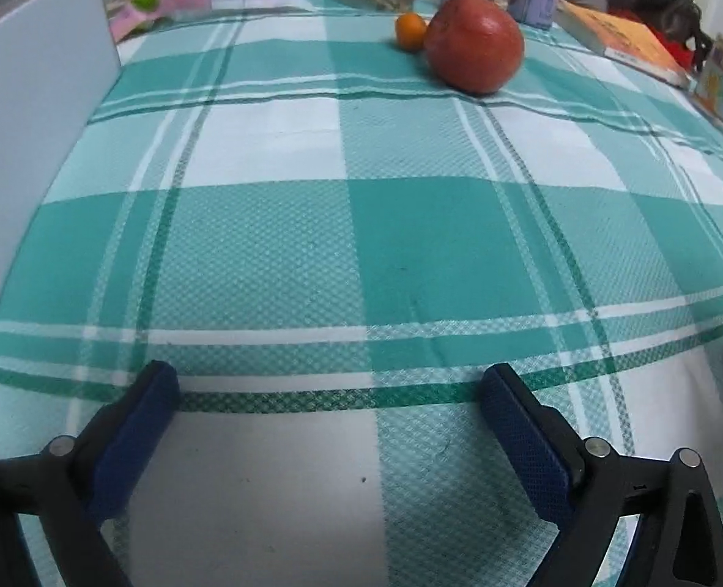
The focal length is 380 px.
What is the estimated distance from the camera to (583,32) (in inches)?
13.45

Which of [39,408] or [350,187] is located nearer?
[39,408]

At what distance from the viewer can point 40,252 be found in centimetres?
12.8

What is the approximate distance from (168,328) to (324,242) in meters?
0.066

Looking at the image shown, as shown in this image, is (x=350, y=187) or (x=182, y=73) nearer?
(x=350, y=187)

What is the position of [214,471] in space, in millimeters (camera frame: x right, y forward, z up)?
(-42, 96, -53)

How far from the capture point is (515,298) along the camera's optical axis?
136 millimetres

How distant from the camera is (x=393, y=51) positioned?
24.6 centimetres

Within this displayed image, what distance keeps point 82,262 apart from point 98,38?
0.614 ft

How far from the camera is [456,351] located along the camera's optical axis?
12.3cm

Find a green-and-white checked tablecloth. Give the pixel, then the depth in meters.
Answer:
(307, 235), 0.144 meters

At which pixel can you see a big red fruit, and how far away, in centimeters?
(474, 44), 17.9 centimeters

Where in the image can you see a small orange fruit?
(410, 32)

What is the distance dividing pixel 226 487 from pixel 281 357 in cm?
4.5

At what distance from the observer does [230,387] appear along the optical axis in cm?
11.1

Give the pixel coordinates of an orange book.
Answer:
[622, 39]

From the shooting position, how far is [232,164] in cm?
16.3

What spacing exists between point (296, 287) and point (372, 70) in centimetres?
17.8

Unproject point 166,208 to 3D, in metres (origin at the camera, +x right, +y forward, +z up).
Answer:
(-0.085, 0.146, 0.036)

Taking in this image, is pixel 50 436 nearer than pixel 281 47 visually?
Yes

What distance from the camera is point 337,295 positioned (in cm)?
13.1
